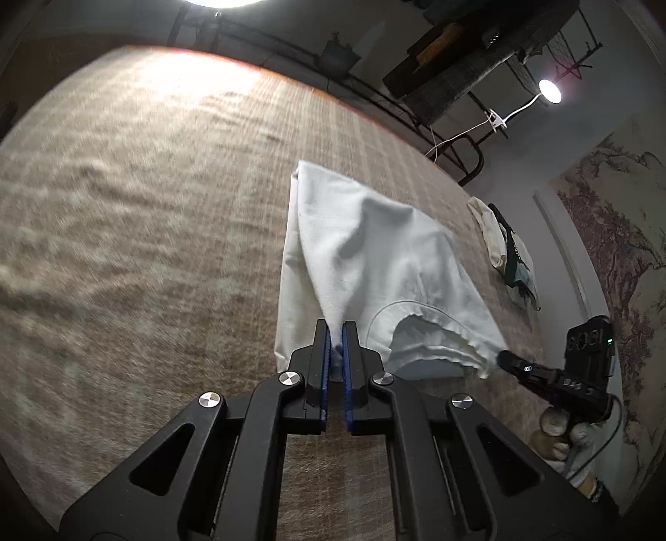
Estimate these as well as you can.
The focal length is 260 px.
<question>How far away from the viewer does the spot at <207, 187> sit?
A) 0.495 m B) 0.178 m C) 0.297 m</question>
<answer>B</answer>
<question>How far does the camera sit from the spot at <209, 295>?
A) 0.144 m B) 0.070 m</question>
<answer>A</answer>
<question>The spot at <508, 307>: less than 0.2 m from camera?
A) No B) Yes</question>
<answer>A</answer>
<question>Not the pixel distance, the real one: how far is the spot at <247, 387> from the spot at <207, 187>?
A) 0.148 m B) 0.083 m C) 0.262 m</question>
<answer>A</answer>
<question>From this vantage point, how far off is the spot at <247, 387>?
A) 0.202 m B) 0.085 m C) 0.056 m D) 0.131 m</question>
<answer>D</answer>
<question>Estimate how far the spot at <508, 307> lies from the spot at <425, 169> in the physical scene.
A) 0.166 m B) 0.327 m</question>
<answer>B</answer>
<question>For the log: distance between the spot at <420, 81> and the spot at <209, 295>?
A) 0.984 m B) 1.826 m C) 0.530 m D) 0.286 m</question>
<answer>A</answer>
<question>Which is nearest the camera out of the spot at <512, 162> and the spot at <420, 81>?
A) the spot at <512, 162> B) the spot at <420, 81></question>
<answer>B</answer>
